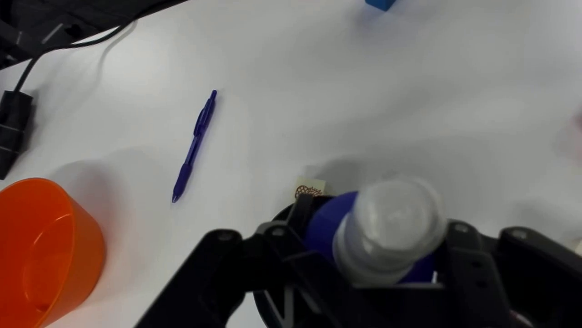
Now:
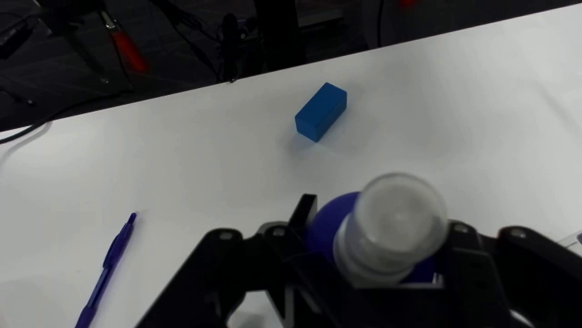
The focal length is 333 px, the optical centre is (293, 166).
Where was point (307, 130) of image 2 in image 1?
[375, 1]
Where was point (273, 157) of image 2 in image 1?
[340, 31]
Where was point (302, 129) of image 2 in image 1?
[370, 1]
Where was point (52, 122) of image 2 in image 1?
[138, 20]
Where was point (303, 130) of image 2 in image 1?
[371, 1]
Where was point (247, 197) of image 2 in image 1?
[315, 70]
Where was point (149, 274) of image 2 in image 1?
[232, 140]
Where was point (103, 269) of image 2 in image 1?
[194, 137]
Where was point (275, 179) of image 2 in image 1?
[342, 51]
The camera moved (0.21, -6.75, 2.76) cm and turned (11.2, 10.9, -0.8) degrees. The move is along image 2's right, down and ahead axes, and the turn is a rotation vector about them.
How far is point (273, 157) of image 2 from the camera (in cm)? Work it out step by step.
Match in image 1: (340, 31)
Lens distortion: small
Without the rotation = (340, 31) rotated by (-11.2, -10.9, 0.8) degrees = (277, 103)
Disparity in y = 103 - 157 = -54 px
Pixels from centre = 103 - 166 = -63 px
Depth = (focal length * move down - pixels from centre * move ahead) / disparity = (333 * (-6.75) - (-63) * 2.76) / (-54) = (-2247.75 - (-173.88)) / (-54) = -2073.87 / (-54) = 38.4 cm
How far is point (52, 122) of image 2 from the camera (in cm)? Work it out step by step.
Match in image 1: (138, 20)
Lens distortion: small
Without the rotation = (138, 20) rotated by (-11.2, -10.9, 0.8) degrees = (68, 78)
Disparity in y = 78 - 122 = -44 px
Pixels from centre = 78 - 166 = -88 px
Depth = (focal length * move down - pixels from centre * move ahead) / disparity = (333 * (-6.75) - (-88) * 2.76) / (-44) = (-2247.75 - (-242.88)) / (-44) = -2004.87 / (-44) = 45.6 cm
